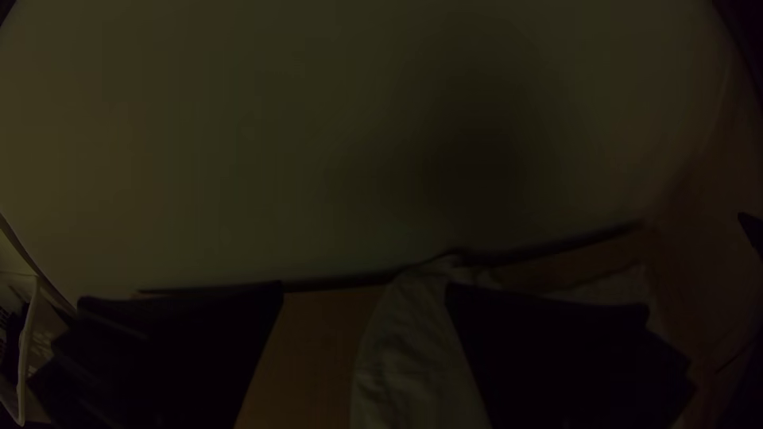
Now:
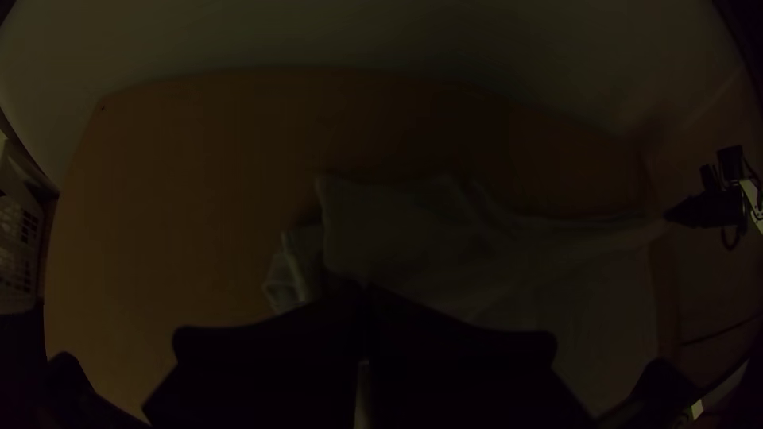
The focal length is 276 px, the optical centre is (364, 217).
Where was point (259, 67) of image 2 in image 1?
[279, 281]
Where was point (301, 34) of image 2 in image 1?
[312, 256]
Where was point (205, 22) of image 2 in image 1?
[218, 248]
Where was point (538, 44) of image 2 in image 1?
[543, 201]
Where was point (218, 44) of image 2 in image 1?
[236, 265]
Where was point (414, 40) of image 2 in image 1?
[421, 242]
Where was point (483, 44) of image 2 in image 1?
[489, 224]
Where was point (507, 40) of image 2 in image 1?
[512, 212]
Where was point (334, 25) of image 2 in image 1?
[341, 246]
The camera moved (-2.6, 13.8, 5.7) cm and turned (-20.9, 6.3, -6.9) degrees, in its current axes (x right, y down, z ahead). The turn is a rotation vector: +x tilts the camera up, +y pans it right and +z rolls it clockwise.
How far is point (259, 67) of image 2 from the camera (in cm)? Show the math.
Match in image 1: (279, 281)
Lens distortion: too large to triangulate
Estimated depth ~ 30.6 cm
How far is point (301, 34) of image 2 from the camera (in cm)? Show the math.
Match in image 1: (312, 256)
Lens distortion: too large to triangulate
Estimated depth ~ 27.3 cm
